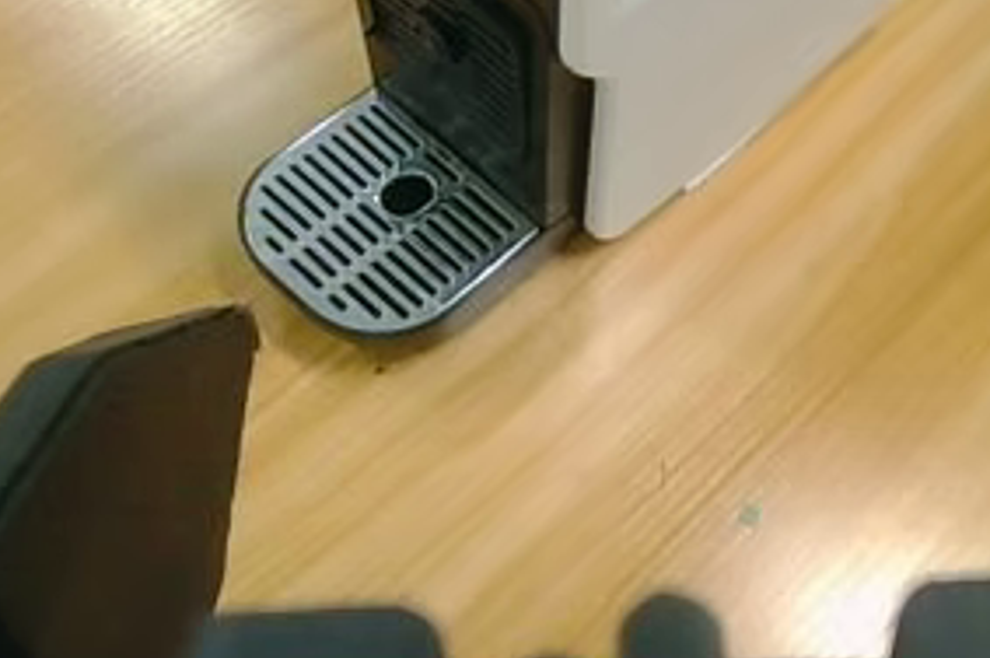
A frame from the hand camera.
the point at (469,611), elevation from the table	0.0 cm
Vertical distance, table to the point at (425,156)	2.5 cm
